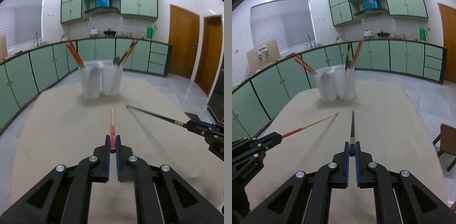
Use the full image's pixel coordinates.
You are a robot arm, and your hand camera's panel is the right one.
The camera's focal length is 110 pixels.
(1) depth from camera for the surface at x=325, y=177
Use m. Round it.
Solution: 0.06
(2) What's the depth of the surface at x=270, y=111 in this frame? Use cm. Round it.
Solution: 129
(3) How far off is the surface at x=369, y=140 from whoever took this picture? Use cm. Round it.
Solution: 24
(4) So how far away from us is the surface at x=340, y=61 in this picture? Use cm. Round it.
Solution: 212
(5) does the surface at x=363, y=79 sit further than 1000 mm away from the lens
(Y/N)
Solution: Y
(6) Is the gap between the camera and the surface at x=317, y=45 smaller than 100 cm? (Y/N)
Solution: N
